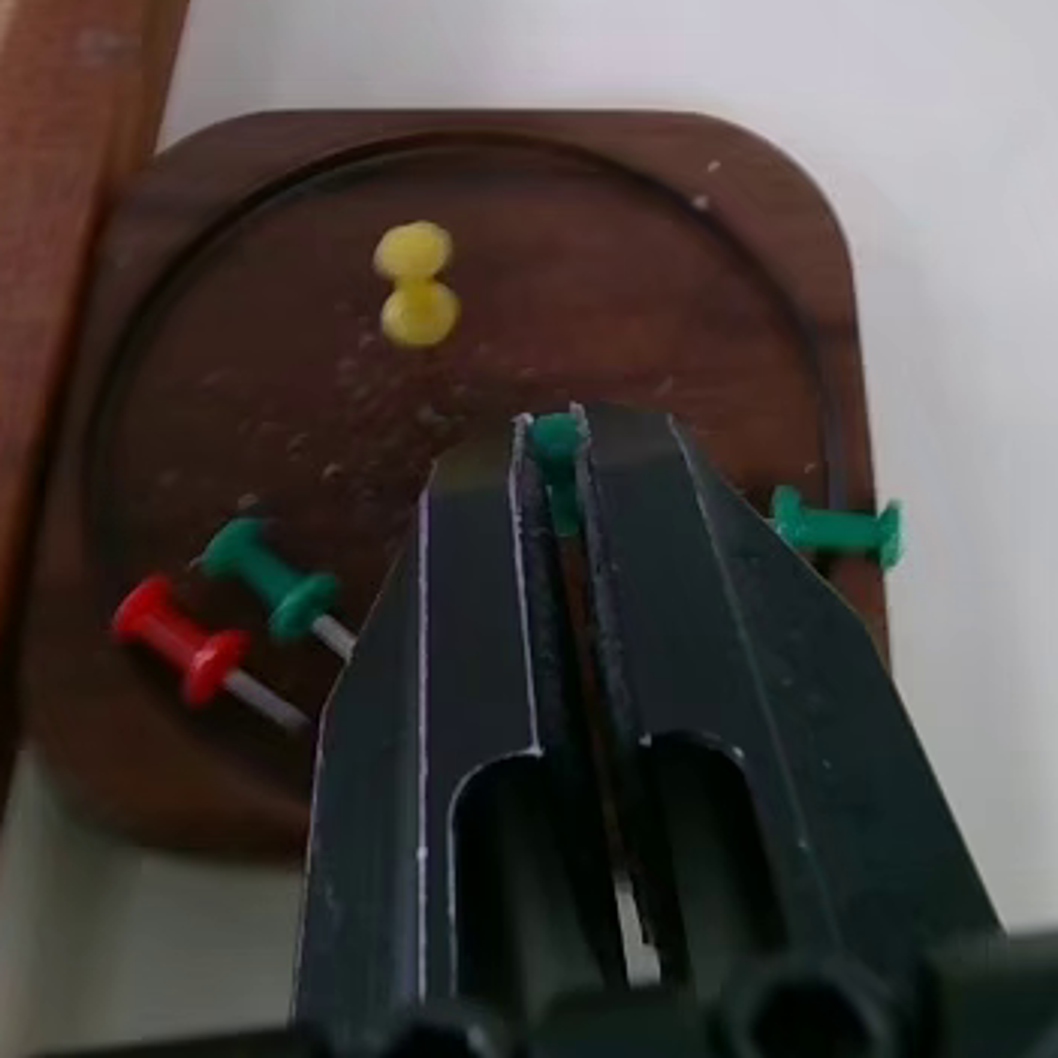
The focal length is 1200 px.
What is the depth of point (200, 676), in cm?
12.9
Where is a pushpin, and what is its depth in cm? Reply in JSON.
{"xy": [146, 616], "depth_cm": 13.3}
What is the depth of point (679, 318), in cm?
15.3
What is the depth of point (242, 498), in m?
0.143
